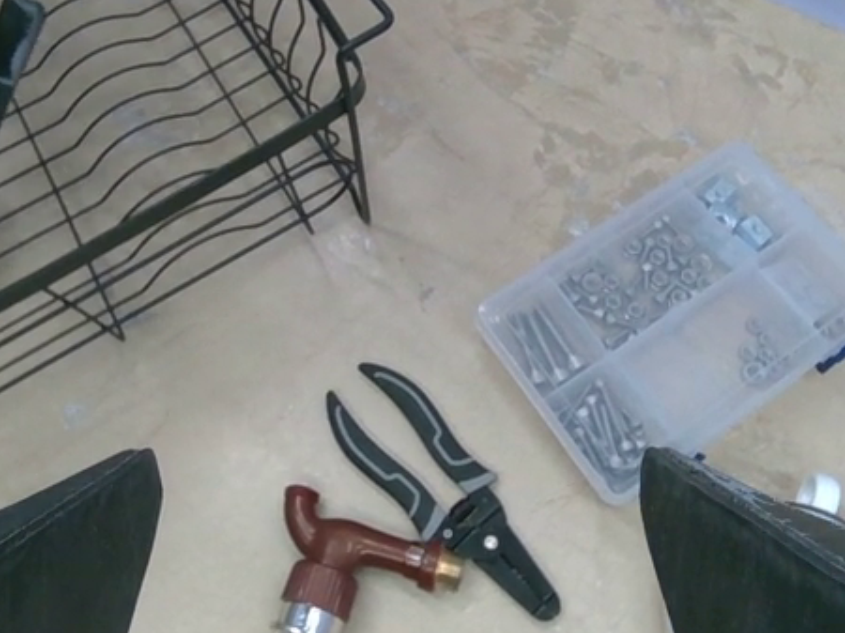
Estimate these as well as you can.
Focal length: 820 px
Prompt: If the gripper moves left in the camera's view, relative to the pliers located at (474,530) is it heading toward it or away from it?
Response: away from it

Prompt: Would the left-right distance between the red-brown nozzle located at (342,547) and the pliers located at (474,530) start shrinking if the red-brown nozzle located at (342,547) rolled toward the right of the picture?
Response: yes

